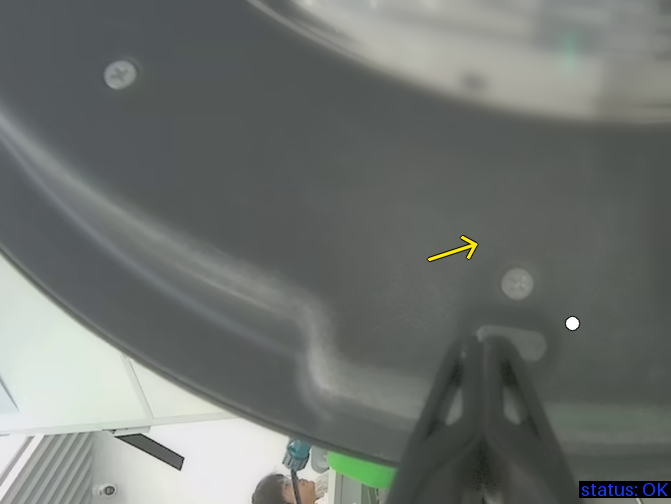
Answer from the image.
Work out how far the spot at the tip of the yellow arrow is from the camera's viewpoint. 6.0 in.
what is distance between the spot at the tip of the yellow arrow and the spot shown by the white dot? 1.4 in.
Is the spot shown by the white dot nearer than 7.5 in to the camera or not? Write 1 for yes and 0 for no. 1
